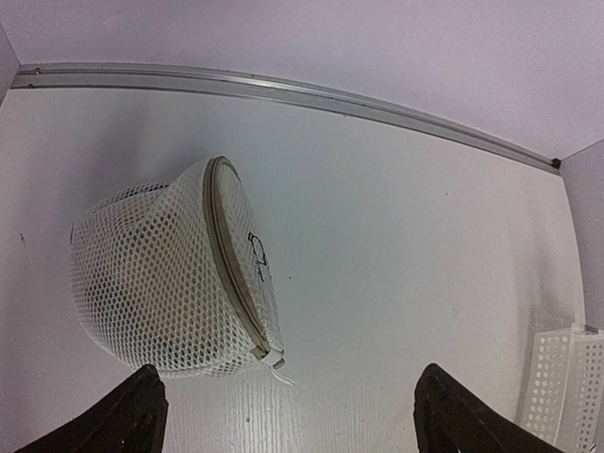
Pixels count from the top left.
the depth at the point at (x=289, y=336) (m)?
0.321 metres
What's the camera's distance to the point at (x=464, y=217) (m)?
0.442 metres
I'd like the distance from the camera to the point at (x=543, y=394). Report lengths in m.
0.362 metres
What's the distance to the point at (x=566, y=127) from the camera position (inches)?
19.5 inches
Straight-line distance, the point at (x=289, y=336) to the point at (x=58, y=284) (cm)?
24.7 centimetres
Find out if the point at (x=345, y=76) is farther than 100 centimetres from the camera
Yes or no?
No
